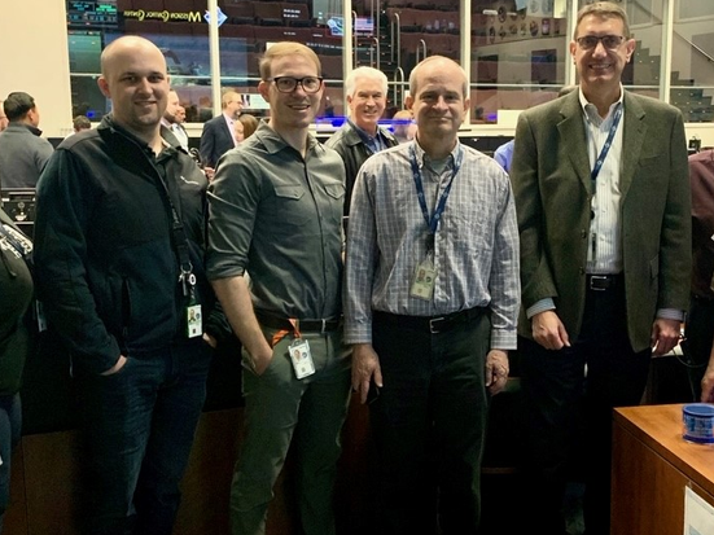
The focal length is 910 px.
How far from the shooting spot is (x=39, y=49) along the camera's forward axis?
9.03 m

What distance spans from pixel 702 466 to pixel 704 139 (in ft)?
34.2

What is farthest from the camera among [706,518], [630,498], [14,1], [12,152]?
[14,1]

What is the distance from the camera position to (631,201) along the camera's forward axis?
2511 mm

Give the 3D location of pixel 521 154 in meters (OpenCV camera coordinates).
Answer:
(0.49, -0.33, 2.66)

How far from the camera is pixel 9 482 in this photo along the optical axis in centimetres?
245

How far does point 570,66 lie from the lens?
11.0 meters

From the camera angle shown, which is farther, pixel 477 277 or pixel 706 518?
pixel 477 277

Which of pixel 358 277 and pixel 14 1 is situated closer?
pixel 358 277

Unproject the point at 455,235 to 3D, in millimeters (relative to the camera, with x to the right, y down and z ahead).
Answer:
(267, -87, 2433)

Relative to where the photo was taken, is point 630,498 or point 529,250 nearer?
point 630,498

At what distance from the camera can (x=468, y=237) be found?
2445mm

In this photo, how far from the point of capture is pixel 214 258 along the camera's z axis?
2377 mm

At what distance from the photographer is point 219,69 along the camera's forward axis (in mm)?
9854

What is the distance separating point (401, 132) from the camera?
5906 millimetres

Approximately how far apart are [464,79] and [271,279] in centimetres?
75

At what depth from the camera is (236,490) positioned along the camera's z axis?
2.57 m

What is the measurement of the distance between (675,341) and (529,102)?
896 cm

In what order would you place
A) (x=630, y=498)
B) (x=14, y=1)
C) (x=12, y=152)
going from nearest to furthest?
(x=630, y=498), (x=12, y=152), (x=14, y=1)

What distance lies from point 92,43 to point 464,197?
7855 mm

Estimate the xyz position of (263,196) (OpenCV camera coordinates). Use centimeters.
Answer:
(-24, -19, 243)

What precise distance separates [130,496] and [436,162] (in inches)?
47.3

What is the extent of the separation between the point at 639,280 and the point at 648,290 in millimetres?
50
